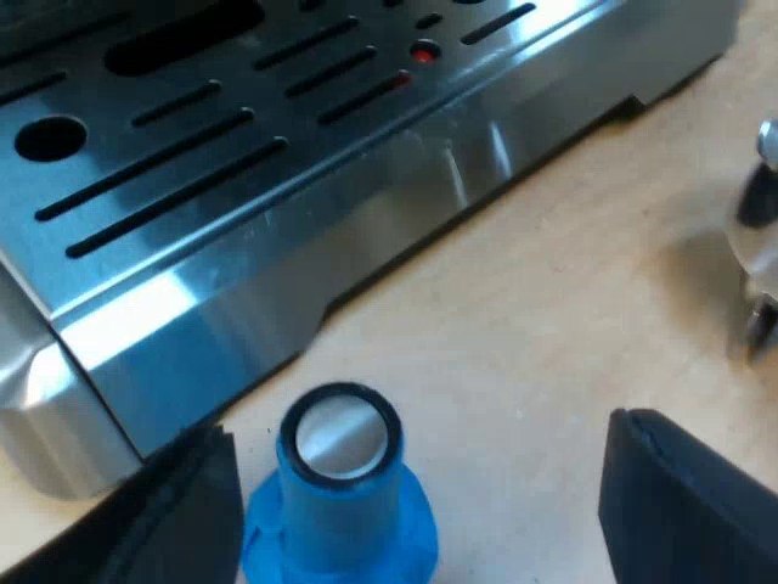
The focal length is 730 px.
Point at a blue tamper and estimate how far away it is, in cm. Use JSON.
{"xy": [342, 516], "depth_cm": 14.4}
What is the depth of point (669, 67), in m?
0.29
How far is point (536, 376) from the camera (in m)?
0.24
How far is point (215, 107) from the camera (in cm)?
21.7
